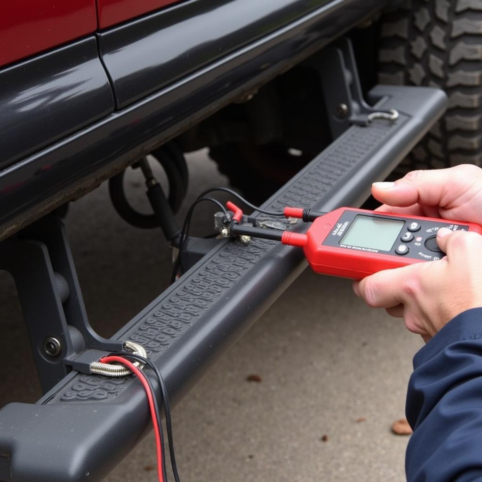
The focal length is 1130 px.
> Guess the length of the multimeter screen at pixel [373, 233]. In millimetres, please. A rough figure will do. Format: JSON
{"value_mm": 53}
